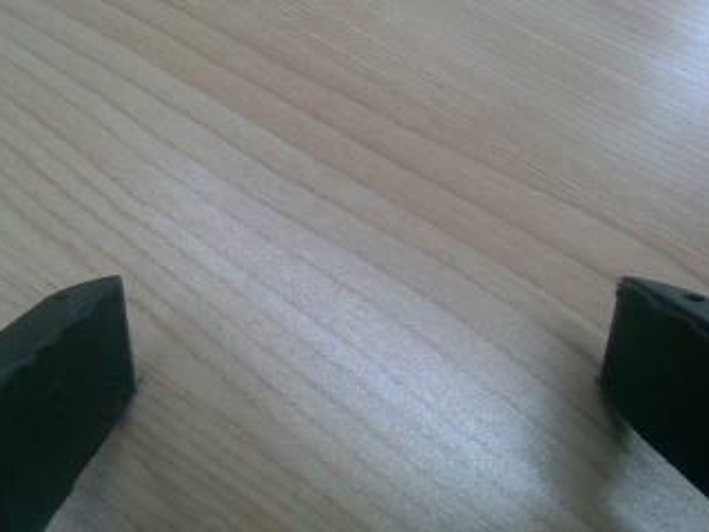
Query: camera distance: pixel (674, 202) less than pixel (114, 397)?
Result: no
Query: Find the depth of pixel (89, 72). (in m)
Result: about 0.130 meters
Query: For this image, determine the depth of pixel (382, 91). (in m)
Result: about 0.132 meters
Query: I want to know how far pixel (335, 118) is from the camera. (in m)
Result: about 0.127 meters
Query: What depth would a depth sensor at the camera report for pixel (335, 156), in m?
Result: about 0.121 meters
